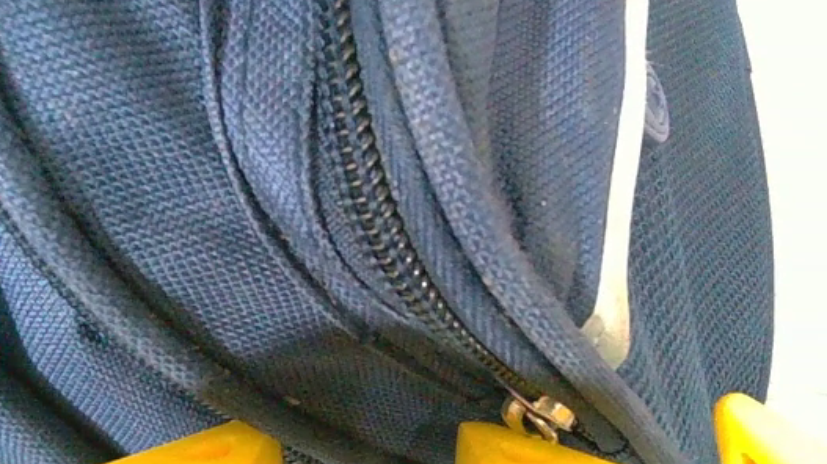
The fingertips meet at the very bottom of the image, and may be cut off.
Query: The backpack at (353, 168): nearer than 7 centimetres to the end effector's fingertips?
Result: Yes
